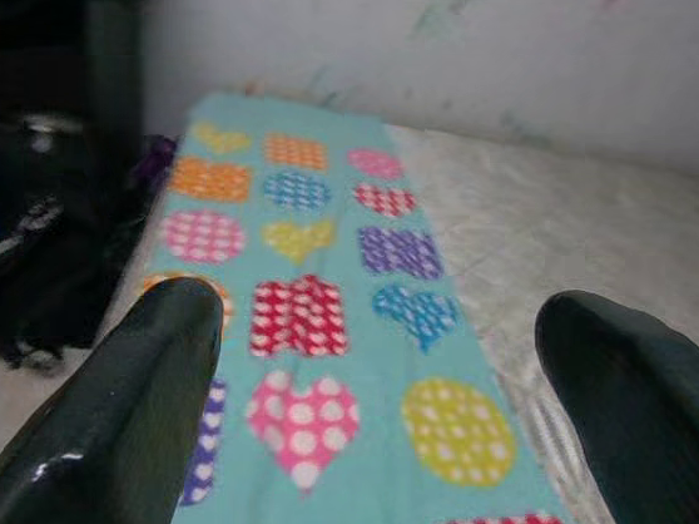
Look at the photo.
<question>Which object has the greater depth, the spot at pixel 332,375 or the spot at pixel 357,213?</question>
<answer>spot at pixel 357,213</answer>
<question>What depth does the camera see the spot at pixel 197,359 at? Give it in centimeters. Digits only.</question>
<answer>8.6</answer>
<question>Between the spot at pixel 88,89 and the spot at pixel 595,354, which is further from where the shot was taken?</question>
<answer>spot at pixel 88,89</answer>
